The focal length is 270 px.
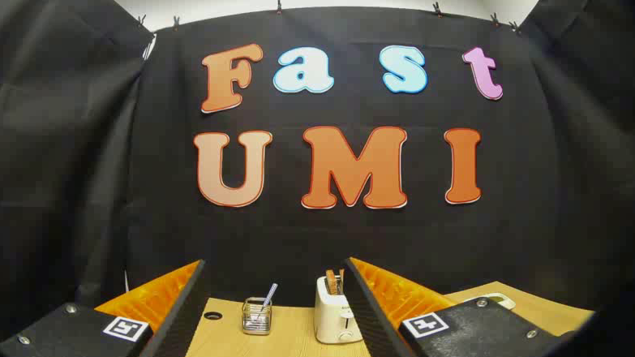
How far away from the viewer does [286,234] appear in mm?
773

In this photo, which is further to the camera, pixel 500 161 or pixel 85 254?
pixel 500 161

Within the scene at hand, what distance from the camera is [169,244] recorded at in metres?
0.78

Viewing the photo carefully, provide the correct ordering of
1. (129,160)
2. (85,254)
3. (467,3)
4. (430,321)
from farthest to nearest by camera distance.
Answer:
(467,3), (129,160), (85,254), (430,321)

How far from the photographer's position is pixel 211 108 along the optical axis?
0.83 metres

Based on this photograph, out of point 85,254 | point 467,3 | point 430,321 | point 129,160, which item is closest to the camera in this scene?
point 430,321

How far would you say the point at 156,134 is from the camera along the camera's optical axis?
2.656 feet

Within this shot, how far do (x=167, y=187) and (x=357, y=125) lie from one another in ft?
2.19

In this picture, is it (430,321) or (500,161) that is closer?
(430,321)

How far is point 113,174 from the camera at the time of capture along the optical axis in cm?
70.7

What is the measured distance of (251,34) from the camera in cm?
88.8

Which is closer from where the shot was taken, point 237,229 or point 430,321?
point 430,321

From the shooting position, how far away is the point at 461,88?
825mm

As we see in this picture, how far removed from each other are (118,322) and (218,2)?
224.5 cm

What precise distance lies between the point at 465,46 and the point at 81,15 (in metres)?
1.51

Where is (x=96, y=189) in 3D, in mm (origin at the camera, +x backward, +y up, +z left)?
(-642, -64, 700)

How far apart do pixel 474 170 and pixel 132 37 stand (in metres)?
1.45

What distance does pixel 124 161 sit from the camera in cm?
75.4

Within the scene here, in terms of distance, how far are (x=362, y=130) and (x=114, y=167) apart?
0.84m

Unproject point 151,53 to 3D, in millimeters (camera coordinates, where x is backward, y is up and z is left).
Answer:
(-865, 613, 708)

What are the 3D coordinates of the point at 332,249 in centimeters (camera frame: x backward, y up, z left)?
(-76.4, -24.1, -4.8)

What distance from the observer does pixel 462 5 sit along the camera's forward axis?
165.3 centimetres

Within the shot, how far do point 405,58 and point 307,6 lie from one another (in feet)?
1.72
